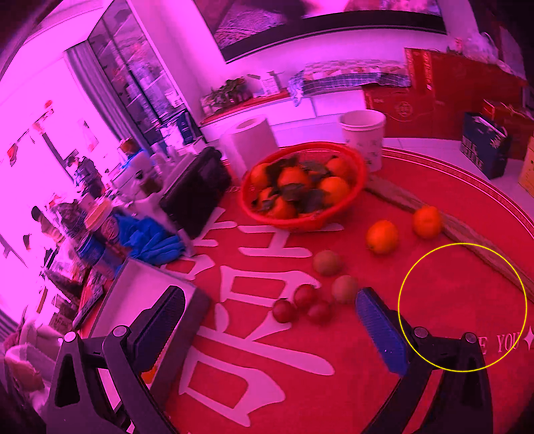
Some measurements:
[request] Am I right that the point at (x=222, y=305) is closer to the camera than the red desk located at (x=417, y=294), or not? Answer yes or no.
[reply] no
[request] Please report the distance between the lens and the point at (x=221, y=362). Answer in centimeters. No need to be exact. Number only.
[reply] 18
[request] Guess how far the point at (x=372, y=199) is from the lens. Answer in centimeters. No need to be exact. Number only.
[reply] 24
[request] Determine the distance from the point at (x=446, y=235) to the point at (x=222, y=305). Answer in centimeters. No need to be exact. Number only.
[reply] 27
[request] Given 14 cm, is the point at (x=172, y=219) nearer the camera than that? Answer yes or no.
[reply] no
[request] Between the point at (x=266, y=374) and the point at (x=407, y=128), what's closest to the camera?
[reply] point at (x=266, y=374)
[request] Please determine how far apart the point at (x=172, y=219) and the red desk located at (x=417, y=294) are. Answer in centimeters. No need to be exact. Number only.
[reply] 33
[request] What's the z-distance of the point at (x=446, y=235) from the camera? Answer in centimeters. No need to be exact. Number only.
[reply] 17
